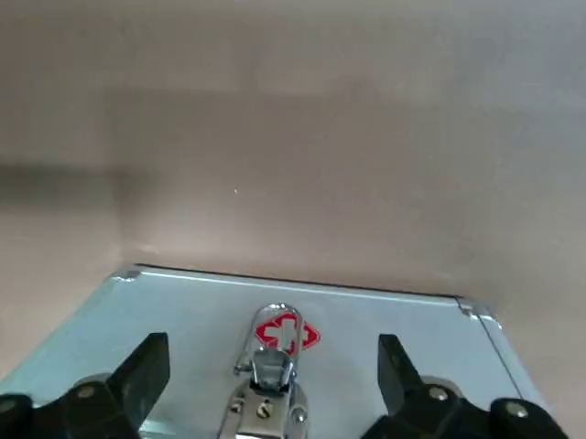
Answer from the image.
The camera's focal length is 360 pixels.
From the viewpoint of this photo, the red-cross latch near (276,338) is 0.185 meters away.
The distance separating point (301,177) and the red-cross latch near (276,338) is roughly 0.091 meters.
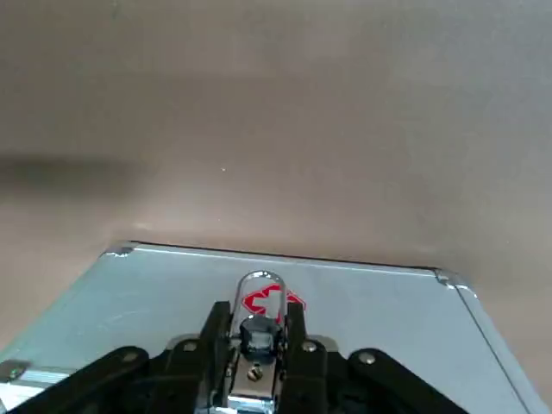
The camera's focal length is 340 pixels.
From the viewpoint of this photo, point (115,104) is 0.201 meters away.
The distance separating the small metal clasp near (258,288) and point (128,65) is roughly 0.147 meters.
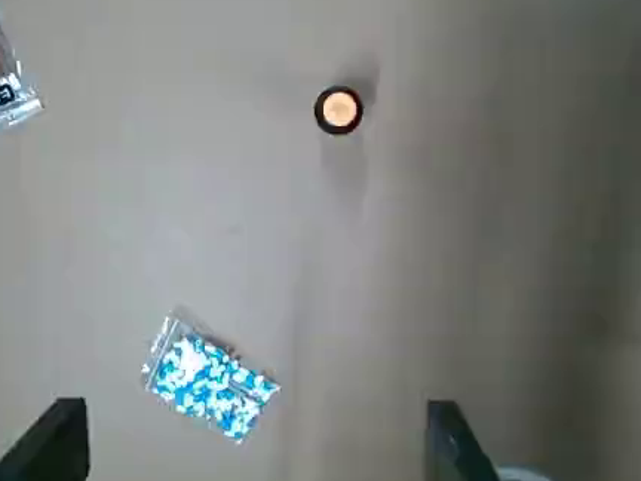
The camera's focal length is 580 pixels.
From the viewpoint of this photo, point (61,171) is 0.602 meters away.
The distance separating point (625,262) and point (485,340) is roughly 0.167 meters.
